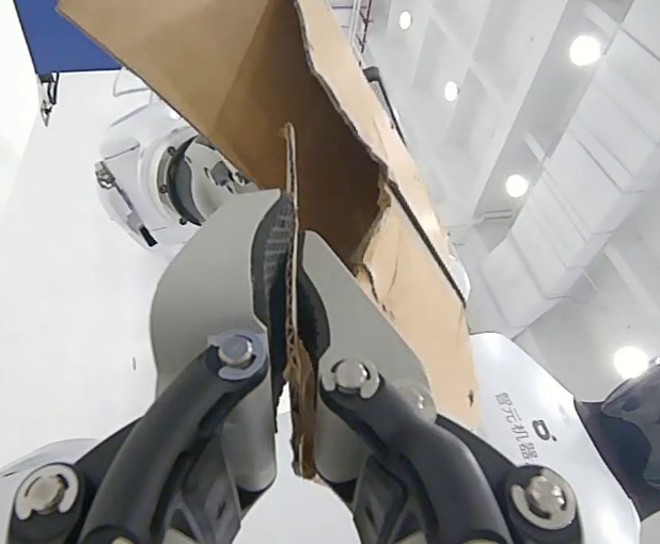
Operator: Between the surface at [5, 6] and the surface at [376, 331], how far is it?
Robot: 62.7 cm
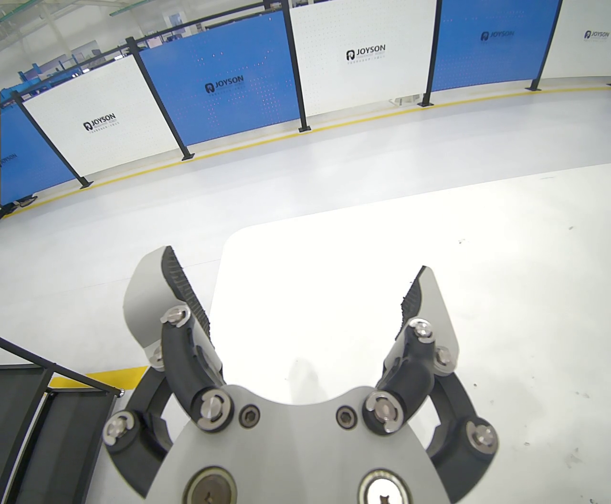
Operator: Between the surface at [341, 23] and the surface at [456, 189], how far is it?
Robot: 262.6 cm
